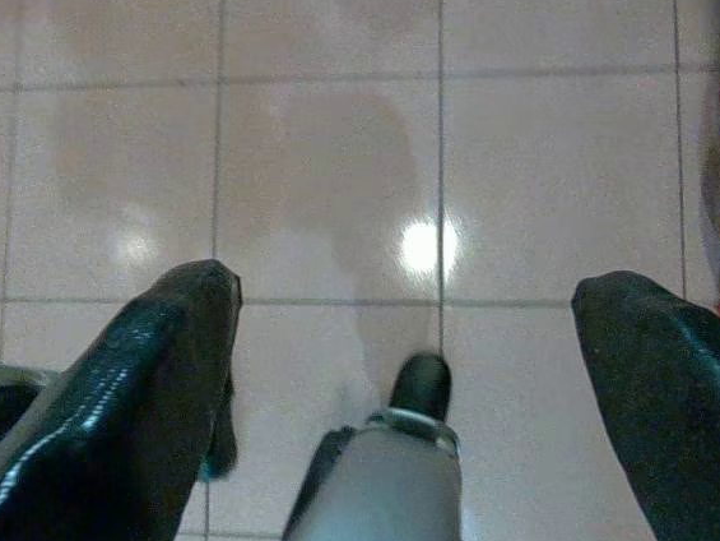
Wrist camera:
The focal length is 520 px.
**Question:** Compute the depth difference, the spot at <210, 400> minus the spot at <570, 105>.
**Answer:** -0.550m

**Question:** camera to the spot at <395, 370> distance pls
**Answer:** 0.634m

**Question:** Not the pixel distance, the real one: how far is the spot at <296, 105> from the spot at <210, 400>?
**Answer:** 0.637m

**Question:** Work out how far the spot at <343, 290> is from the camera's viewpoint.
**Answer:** 0.649m

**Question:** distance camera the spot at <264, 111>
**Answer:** 0.676m

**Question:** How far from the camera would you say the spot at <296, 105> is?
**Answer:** 0.673m

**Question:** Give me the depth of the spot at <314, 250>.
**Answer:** 0.656m

